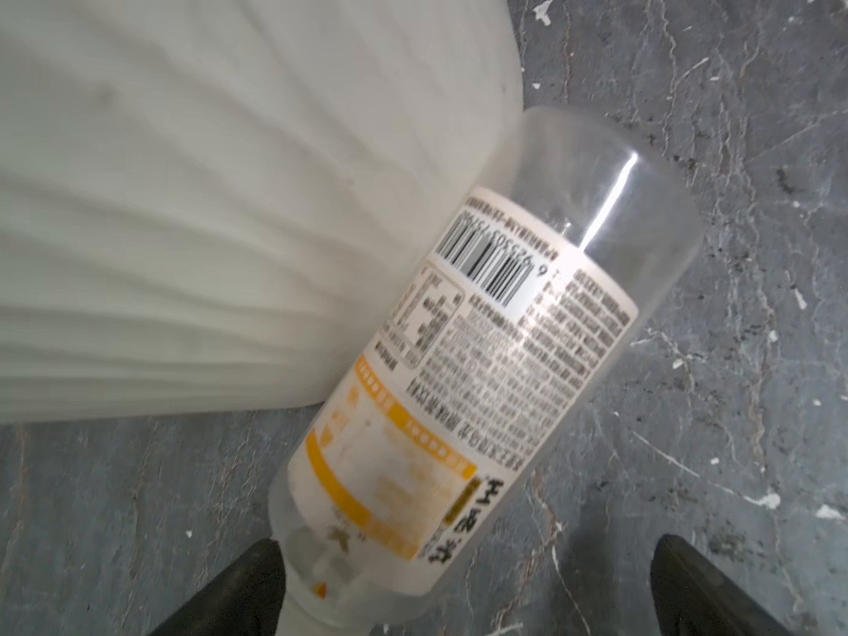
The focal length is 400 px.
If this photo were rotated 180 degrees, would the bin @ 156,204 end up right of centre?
Yes.
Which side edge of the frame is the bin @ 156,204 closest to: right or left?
Left.
